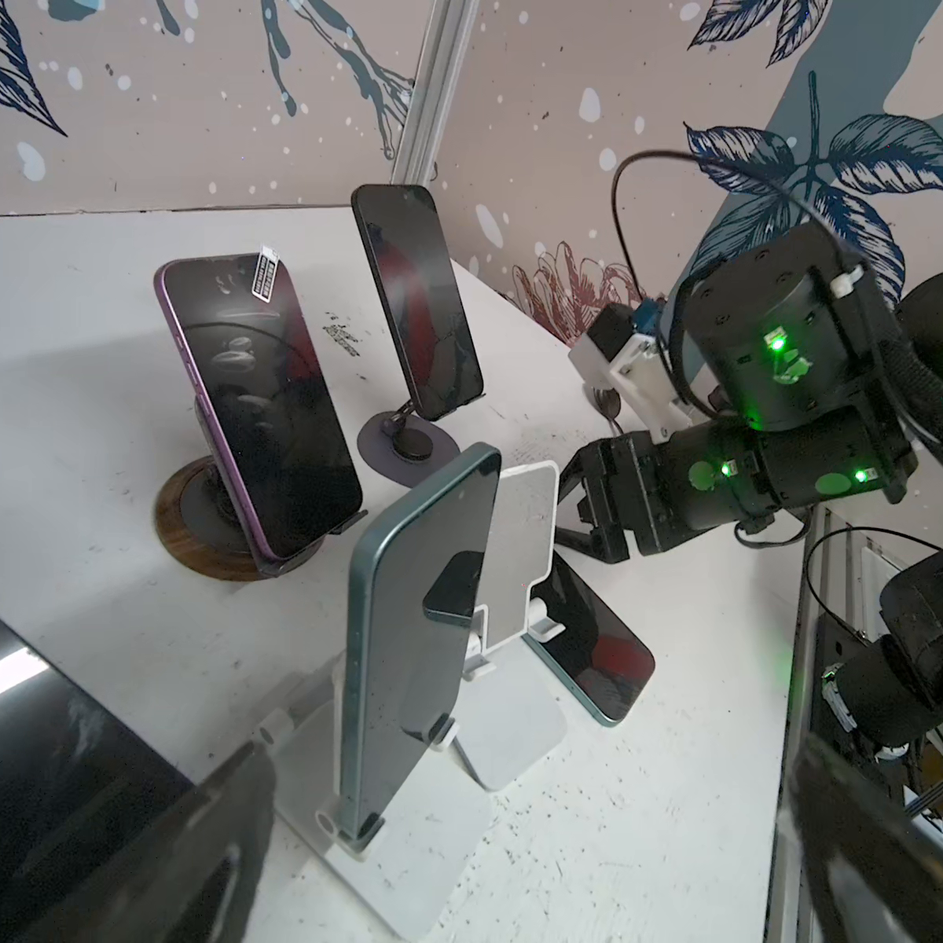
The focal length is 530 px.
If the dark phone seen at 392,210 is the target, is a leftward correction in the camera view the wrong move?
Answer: no
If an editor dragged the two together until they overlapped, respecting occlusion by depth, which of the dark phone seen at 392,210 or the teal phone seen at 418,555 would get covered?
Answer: the dark phone
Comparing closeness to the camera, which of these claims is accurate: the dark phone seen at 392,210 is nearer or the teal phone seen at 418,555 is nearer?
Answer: the teal phone is nearer
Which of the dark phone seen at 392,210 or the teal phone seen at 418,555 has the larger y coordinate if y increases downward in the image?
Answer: the teal phone
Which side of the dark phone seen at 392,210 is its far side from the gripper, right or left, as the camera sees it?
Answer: left
